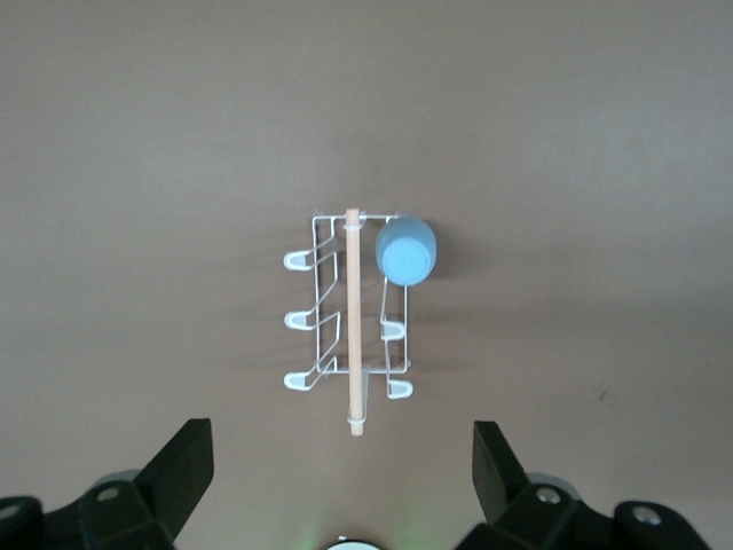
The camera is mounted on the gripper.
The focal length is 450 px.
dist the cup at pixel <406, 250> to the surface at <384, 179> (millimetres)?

Best guess: 185 millimeters.

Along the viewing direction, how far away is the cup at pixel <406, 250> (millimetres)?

Somewhere near 471 millimeters.

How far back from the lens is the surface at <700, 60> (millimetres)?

Somewhere near 578 millimeters.

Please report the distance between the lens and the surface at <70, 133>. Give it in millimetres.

I'd estimate 623 millimeters.

